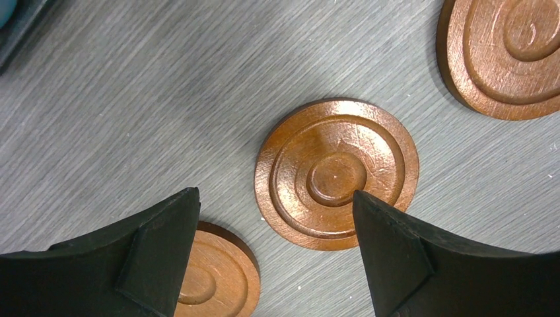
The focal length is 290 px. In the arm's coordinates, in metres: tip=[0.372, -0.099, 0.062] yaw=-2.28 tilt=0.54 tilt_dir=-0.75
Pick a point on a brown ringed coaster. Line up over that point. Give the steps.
Brown ringed coaster: at (498, 34)
Where the gripper would land: (274, 169)
Gap right in the picture ≈ 0.127 m
Gap up in the picture ≈ 0.081 m
Picture right, in the arm's axes = (cos(yaw), sin(yaw)) = (cos(-2.28), sin(-2.28)) = (-0.651, -0.759)
Picture up, in the arm's axes = (-sin(yaw), cos(yaw)) = (0.759, -0.651)
Move = gap right × picture right + gap up × picture up = 0.127 × (-0.651, -0.759) + 0.081 × (0.759, -0.651) = (-0.021, -0.149) m
Goal = tip + move = (0.372, -0.099) + (-0.021, -0.149) = (0.351, -0.248) m
Length of the move = √((-0.021)² + (-0.149)²) = 0.150 m
Lined up before moving (within 0.02 m)? 0.150 ≥ 0.02, so no
